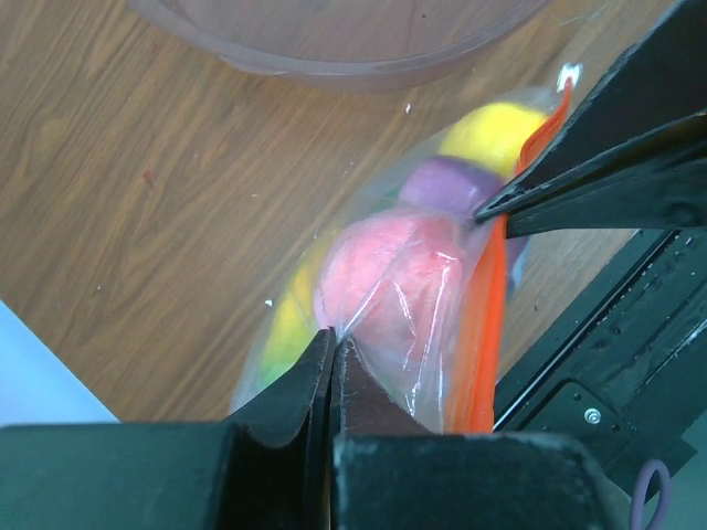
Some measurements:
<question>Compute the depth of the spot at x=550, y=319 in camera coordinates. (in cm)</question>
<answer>38.4</answer>
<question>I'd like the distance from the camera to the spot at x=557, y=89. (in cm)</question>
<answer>37.6</answer>
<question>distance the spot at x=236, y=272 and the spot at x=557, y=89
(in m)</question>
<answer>0.348</answer>
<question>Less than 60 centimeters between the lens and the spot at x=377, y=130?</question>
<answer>Yes.</answer>
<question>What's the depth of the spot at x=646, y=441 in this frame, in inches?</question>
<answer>14.4</answer>
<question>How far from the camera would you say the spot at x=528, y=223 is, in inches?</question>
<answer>5.7</answer>
